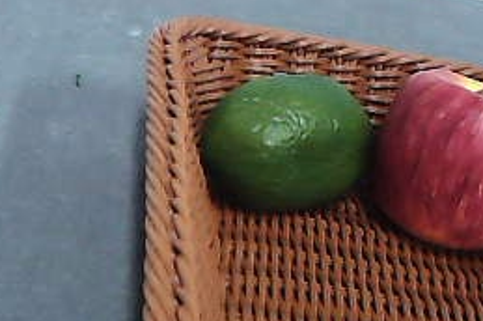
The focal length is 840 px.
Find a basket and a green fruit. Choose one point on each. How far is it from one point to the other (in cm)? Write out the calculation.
Basket: pixel (243, 282), depth: about 32.4 cm
Green fruit: pixel (288, 137), depth: about 33.5 cm
Difference in the image plane: about 6.0 cm
Depth difference = 33.5 - 32.4 = 1.1 cm
Distance = sqrt(difference in the image plane^2 + depth difference^2) = sqrt(6.0^2 + 1.1^2) = 6.1 cm
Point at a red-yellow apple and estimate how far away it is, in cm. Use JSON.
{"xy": [467, 148], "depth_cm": 33.1}
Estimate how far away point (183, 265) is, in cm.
23.9
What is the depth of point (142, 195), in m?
0.383
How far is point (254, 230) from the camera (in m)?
0.354
